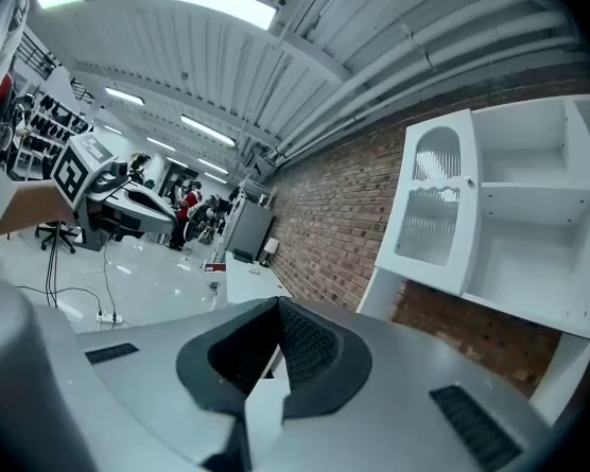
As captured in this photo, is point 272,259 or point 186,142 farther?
point 186,142

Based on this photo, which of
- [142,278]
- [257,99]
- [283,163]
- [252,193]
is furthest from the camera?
[283,163]

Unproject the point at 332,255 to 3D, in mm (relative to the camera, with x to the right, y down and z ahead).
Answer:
(299, 153, 1270)

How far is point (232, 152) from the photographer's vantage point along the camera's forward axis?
3612mm

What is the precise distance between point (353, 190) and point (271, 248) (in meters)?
1.25

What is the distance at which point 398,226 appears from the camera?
54.9 centimetres

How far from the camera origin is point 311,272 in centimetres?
141.3

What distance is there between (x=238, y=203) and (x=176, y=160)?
2.94 metres

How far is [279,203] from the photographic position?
2.72 m

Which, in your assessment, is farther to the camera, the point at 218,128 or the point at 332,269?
the point at 218,128

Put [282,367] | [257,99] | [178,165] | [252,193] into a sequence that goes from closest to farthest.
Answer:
[282,367] → [257,99] → [252,193] → [178,165]

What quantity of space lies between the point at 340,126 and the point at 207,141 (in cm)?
369.0

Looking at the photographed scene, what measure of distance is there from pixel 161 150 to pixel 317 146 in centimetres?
455.9

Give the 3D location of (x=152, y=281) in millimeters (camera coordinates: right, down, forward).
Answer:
(-1811, 635, 1596)

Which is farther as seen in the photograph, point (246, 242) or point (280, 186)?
point (280, 186)

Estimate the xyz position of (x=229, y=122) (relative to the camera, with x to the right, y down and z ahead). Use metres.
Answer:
(-1.162, -2.053, 2.344)

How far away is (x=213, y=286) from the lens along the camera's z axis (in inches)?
92.68

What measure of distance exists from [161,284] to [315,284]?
1935 millimetres

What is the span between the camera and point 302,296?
1.39 meters

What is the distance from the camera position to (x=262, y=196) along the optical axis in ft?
8.12

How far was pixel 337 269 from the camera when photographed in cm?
116.9

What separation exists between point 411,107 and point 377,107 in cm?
28.9

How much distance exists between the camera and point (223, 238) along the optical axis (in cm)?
261.4
